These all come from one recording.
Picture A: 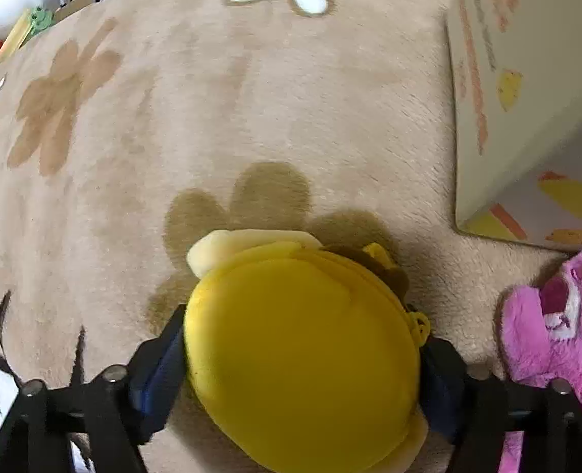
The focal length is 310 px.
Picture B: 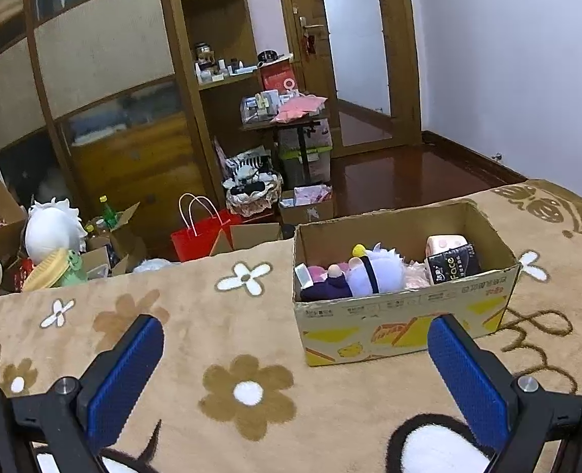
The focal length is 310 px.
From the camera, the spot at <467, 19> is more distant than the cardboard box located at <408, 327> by 97.3 cm.
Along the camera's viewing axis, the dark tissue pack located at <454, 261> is 33.5 cm out.
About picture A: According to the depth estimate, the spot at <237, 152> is 14.8 cm from the camera.
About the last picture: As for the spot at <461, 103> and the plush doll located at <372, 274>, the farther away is the spot at <461, 103>.
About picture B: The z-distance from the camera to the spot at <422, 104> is 210.0 cm.
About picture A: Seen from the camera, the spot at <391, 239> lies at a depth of 12.8 cm.
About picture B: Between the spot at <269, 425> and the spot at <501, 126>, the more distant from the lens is the spot at <501, 126>.
